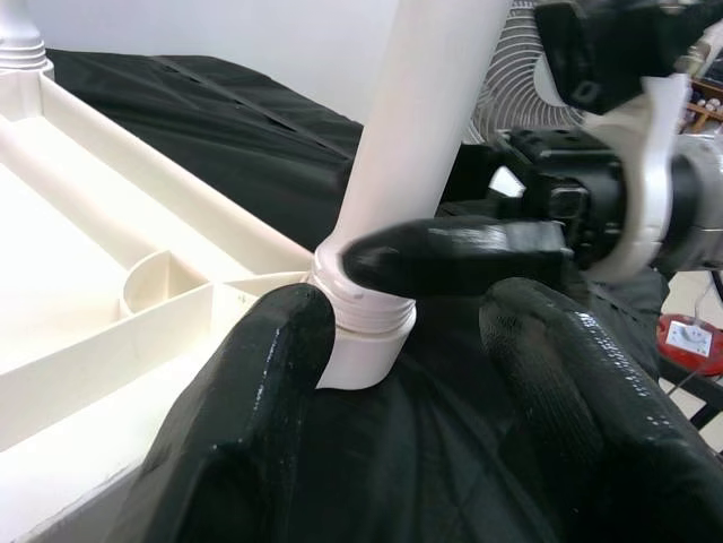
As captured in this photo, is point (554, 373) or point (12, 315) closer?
point (554, 373)

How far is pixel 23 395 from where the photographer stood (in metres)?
0.120

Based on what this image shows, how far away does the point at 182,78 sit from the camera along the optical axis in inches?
19.04

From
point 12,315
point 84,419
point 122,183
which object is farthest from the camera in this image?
point 122,183

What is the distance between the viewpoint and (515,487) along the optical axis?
0.594 feet

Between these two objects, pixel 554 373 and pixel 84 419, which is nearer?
pixel 554 373

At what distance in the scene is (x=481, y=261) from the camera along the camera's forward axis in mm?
139

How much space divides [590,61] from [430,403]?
0.474 ft

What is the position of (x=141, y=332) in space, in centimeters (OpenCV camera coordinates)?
(-7.0, 1.9, 14.5)

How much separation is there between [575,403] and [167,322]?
5.15 inches

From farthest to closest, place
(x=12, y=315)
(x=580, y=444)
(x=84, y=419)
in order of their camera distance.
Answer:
(x=12, y=315)
(x=84, y=419)
(x=580, y=444)

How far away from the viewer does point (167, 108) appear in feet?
1.348

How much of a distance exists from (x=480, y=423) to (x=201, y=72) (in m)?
0.485

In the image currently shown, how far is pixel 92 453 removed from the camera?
12.5 centimetres

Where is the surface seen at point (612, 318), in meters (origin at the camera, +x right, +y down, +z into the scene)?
(0.170, 0.033, 0.318)

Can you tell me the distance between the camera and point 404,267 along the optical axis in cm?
14.2

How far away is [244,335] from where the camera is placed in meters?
0.071

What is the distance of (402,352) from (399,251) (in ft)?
0.320

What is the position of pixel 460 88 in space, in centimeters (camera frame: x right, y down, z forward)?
(2.9, -5.7, 14.3)

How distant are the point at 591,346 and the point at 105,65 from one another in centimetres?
53.1

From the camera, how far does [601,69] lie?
5.73 inches

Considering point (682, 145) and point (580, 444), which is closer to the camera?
point (580, 444)

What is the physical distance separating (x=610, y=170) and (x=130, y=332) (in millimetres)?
169
